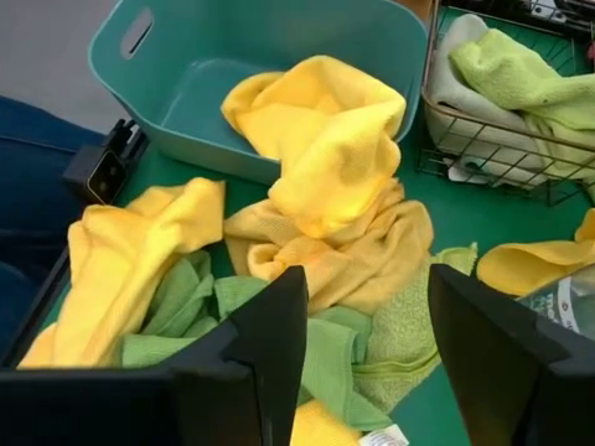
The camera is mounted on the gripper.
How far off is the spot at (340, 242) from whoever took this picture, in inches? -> About 13.6 inches.
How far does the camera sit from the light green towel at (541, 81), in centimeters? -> About 36.4 centimeters.
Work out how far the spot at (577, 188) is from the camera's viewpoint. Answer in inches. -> About 17.3 inches.
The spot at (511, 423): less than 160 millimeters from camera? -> Yes.
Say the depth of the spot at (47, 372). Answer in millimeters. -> About 38 millimeters.
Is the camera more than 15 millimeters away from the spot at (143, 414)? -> Yes.
